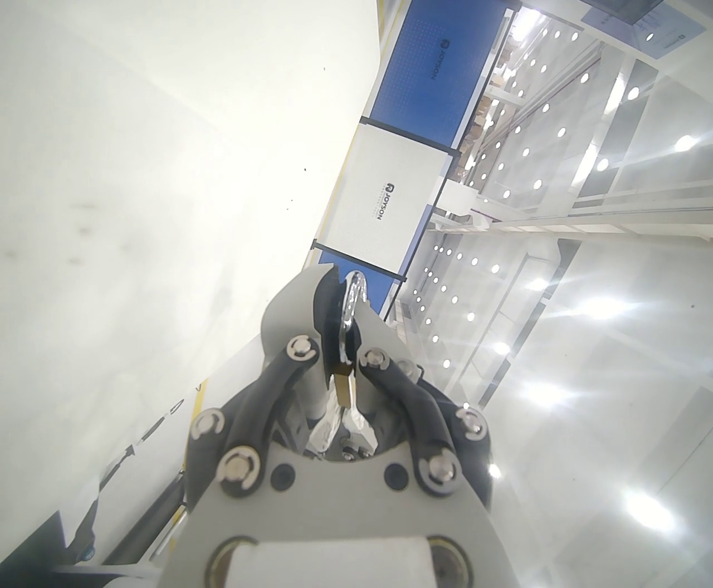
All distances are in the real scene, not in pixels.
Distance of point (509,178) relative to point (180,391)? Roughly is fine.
7.1 m
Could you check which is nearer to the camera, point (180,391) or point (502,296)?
point (180,391)
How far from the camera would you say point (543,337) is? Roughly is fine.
4.1 m
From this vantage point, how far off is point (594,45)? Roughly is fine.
3.7 m
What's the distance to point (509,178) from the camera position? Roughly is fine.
5.7 m
